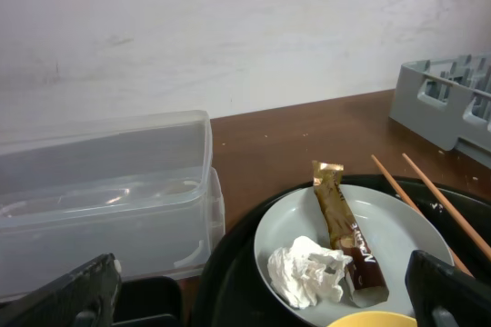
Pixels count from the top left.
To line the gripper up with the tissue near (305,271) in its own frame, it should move 3.6cm right and 12.1cm down.
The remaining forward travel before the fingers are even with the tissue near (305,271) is 11.5cm.
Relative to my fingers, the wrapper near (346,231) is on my right.
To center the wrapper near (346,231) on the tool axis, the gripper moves 8.3cm right and 11.9cm down.
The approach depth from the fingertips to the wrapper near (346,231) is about 16.7cm.
